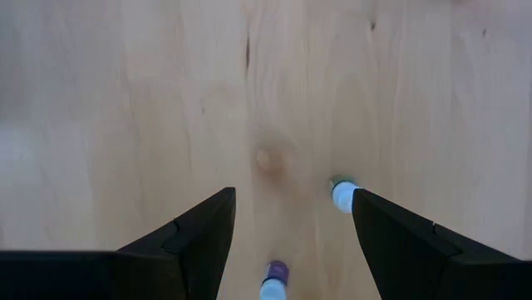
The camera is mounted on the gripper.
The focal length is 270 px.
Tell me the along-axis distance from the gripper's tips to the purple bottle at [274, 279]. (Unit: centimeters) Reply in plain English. To be level with the purple bottle at [274, 279], the gripper must still advance 5 cm.
